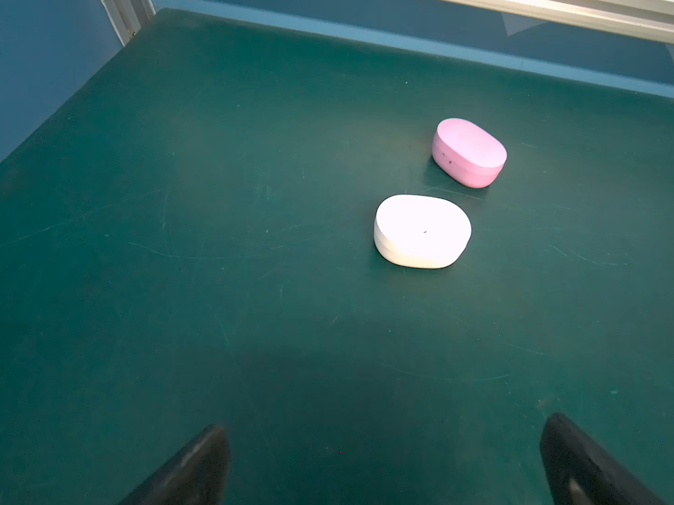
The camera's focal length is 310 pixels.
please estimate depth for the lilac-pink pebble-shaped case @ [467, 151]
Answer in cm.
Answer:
23.4
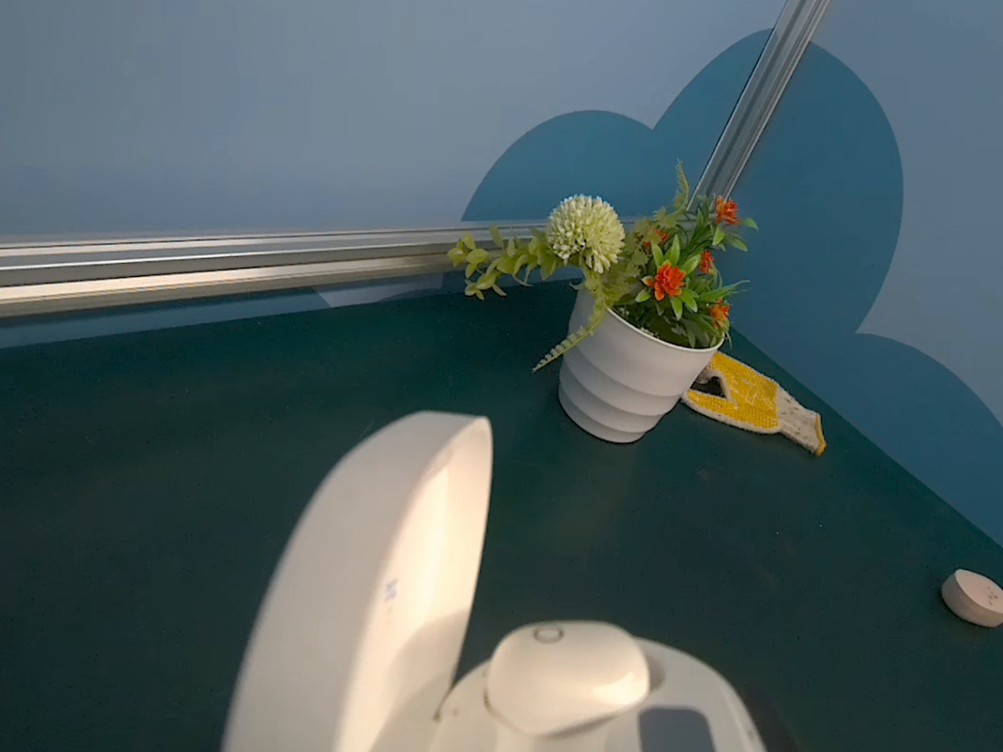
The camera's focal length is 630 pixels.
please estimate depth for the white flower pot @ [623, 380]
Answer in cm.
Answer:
51.0
